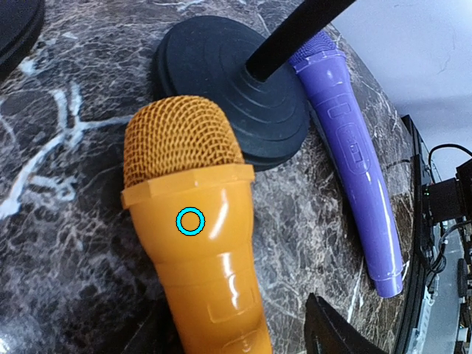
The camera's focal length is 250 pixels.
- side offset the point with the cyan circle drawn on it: Left 0.5 in
